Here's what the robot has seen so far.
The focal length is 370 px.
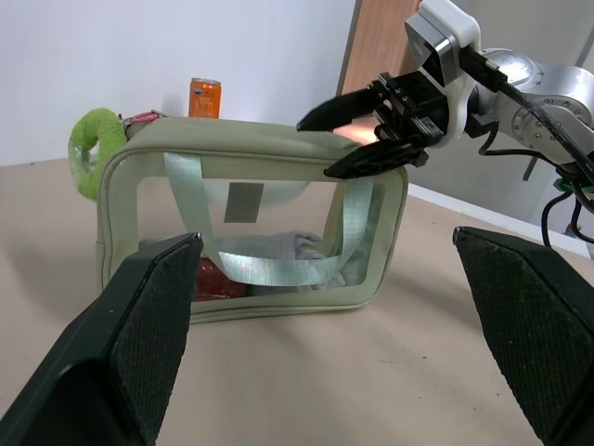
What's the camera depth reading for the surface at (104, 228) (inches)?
9.9 in
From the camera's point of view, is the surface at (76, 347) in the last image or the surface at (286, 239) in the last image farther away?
The surface at (286, 239) in the last image
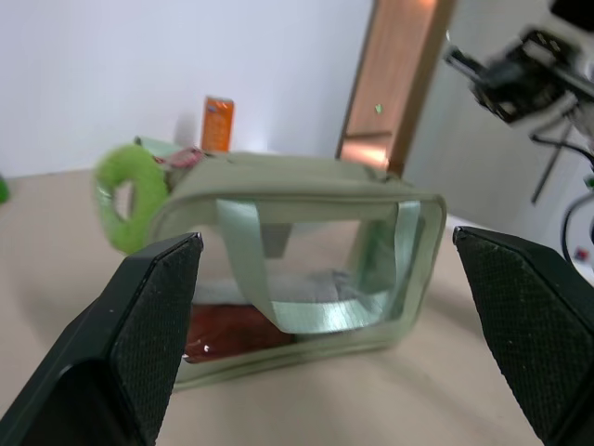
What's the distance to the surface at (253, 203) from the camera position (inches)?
8.6 in
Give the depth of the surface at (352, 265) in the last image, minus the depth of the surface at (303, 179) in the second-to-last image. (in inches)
2.1 in
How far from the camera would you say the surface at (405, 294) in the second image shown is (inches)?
12.3 in
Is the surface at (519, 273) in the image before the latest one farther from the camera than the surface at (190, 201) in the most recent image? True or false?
False
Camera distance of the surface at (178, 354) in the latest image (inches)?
3.3 in
